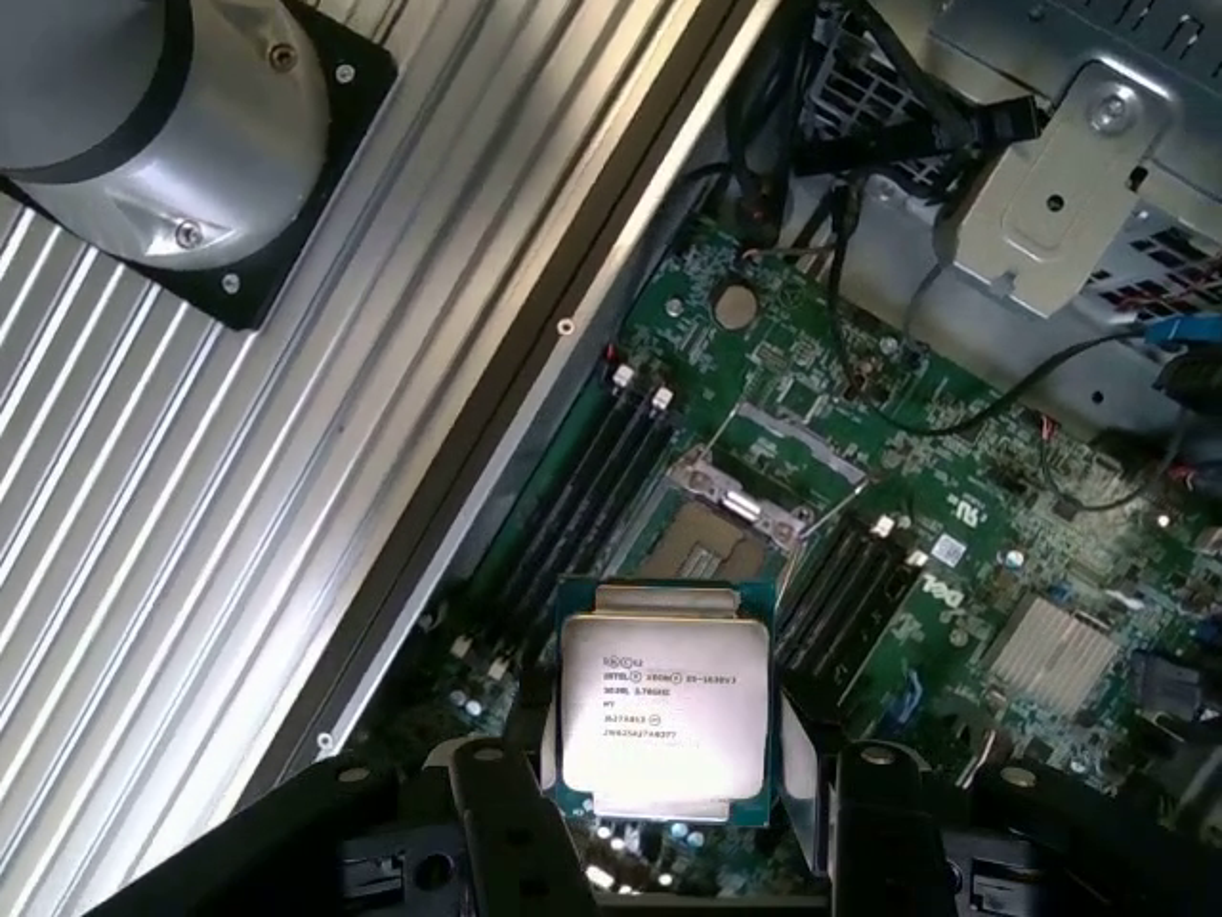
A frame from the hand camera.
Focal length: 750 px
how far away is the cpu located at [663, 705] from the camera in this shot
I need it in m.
0.142 m.

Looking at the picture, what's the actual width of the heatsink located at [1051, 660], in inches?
1.8 in.

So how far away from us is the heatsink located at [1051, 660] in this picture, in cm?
34.1 cm.

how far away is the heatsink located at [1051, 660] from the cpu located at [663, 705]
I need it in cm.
28.0 cm.

